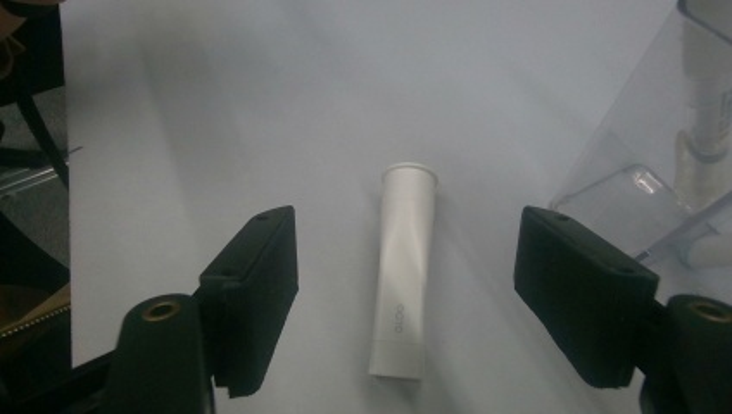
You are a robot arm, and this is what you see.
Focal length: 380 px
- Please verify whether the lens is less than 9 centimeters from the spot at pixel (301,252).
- no
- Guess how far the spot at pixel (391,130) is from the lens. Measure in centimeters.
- 21.2 centimeters
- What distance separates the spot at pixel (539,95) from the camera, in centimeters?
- 21.5 centimeters
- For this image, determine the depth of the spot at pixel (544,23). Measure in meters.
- 0.245 meters
